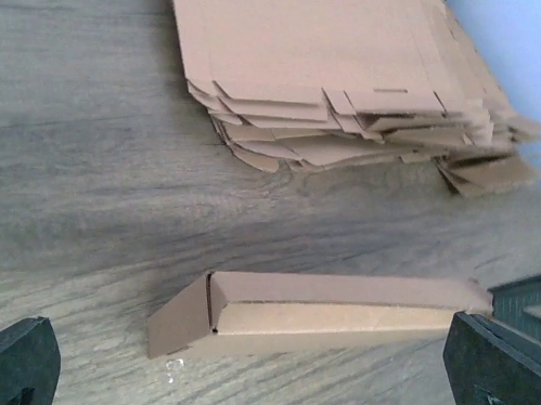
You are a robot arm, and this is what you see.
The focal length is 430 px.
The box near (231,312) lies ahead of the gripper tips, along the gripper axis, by 3.3 in.
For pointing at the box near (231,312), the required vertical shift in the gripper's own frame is down.
